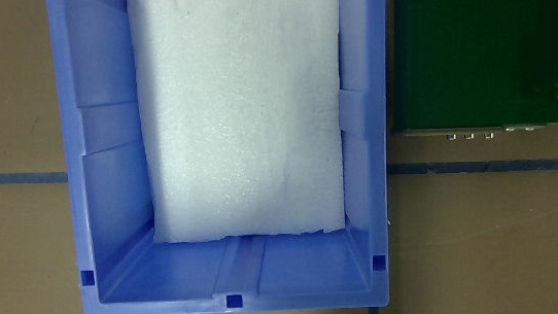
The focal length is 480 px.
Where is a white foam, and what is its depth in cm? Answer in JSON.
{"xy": [234, 0], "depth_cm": 38.8}
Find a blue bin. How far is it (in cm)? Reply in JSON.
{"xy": [133, 276], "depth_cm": 36.5}
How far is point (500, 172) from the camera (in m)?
0.440
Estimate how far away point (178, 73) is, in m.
0.399
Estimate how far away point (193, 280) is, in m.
0.353
